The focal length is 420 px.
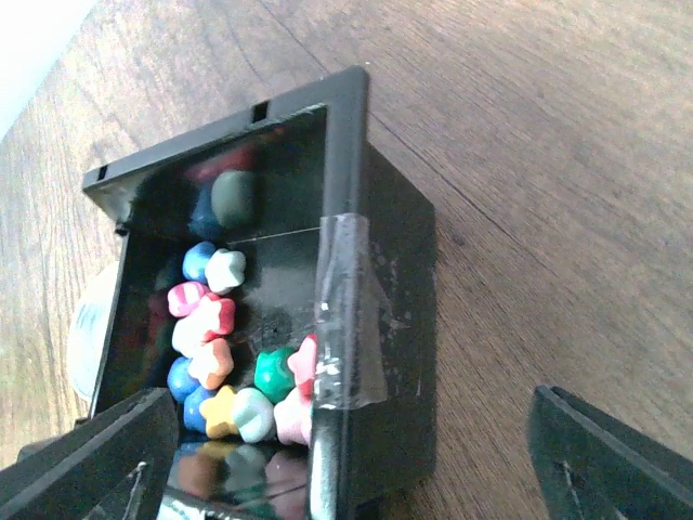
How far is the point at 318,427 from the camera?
89 mm

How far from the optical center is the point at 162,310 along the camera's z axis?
22.6 centimetres

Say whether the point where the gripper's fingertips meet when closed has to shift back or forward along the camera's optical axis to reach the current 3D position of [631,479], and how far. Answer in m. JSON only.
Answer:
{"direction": "back", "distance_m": 0.032}

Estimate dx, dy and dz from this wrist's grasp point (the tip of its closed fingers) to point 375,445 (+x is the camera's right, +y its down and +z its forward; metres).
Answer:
(0.006, 0.014, 0.015)

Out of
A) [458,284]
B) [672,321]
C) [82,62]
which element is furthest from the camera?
[82,62]

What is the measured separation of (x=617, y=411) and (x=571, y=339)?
2.4cm

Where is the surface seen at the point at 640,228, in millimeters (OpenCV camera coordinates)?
(96, -10, 135)

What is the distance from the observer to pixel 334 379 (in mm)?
90

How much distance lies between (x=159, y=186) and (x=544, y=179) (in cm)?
15.0

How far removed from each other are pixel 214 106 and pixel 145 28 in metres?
0.168

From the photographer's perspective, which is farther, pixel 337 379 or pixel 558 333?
pixel 558 333

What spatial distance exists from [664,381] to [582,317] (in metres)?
0.027

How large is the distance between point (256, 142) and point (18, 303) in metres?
0.363

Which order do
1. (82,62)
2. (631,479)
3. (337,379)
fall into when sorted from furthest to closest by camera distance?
(82,62)
(337,379)
(631,479)

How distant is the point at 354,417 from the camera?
0.088 m

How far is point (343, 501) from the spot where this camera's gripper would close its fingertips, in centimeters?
1.8

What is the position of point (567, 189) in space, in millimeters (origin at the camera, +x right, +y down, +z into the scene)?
(80, -25, 150)

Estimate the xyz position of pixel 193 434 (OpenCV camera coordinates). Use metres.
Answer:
(-0.072, 0.083, 0.199)

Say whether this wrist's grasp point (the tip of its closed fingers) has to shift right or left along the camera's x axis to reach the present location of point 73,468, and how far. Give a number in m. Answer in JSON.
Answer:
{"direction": "left", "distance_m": 0.042}

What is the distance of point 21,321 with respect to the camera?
363 mm

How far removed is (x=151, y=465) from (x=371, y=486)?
0.055 m

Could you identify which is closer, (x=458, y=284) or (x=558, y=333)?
(x=558, y=333)

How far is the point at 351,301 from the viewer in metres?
0.094

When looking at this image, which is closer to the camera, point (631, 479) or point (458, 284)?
point (631, 479)

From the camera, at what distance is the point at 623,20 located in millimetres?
155

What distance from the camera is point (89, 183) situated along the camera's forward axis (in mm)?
177

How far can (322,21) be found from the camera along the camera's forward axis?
24.8cm
